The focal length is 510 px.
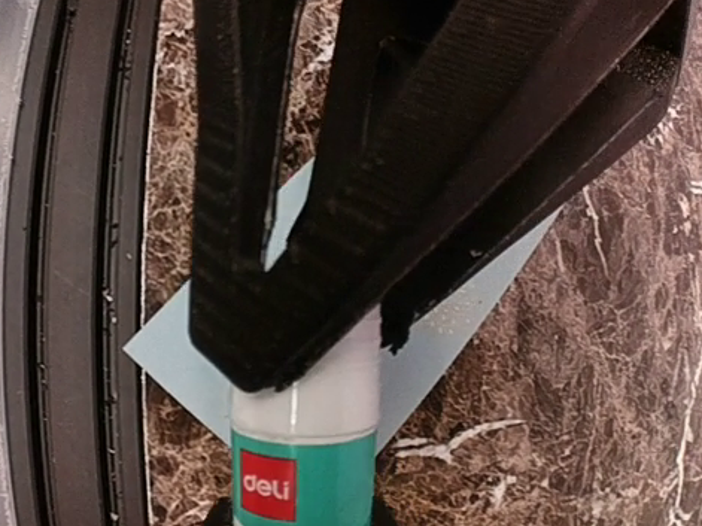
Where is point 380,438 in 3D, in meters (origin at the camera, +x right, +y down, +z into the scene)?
(0.014, 0.076, 0.214)

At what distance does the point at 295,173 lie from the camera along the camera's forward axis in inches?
8.30

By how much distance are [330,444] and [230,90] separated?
50 millimetres

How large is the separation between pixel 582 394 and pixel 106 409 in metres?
0.238

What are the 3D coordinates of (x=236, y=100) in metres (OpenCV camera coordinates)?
(-0.015, -0.021, 0.063)

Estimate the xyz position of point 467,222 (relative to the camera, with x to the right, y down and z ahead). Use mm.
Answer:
(18, -6, 79)

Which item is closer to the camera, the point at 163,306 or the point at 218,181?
the point at 218,181

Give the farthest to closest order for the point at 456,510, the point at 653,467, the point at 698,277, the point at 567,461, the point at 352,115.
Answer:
the point at 698,277, the point at 653,467, the point at 567,461, the point at 456,510, the point at 352,115

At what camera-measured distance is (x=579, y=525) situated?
25.3cm

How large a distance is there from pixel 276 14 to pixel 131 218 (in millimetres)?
151

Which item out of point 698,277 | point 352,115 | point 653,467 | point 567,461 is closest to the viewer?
point 352,115

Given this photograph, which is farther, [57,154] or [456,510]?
[456,510]

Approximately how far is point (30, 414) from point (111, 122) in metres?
0.126

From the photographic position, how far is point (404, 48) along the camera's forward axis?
0.091m

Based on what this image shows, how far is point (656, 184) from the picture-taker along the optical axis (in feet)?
0.952

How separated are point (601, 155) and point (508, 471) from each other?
0.686 ft

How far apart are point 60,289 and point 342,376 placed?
15.9cm

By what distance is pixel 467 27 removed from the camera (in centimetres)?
4.2

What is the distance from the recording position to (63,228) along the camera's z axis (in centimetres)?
18.2

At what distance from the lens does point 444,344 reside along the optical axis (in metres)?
0.228

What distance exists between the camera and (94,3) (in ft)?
0.625

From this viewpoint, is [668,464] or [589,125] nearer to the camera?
[589,125]

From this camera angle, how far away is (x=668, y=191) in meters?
0.294
